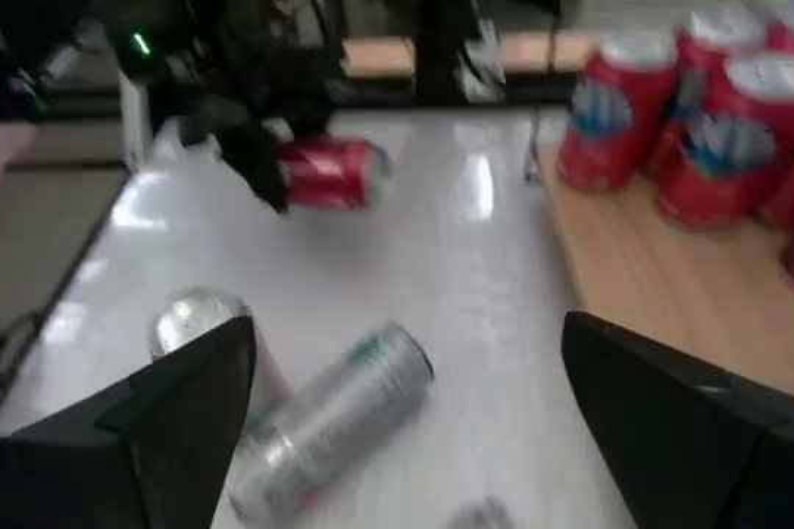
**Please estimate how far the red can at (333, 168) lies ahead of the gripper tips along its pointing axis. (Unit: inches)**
10.1 in.

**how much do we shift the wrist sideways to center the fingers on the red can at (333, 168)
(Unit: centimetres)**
Left 3.2 cm.

